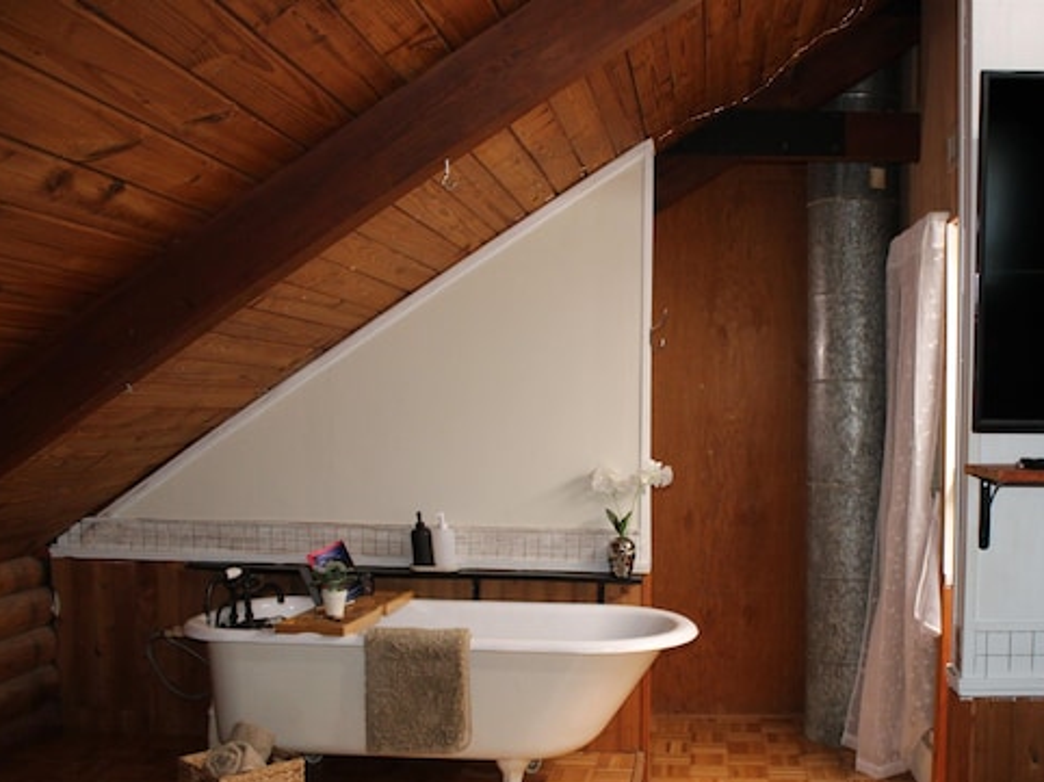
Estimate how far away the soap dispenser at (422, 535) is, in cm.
394.1
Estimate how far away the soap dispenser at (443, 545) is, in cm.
392.8
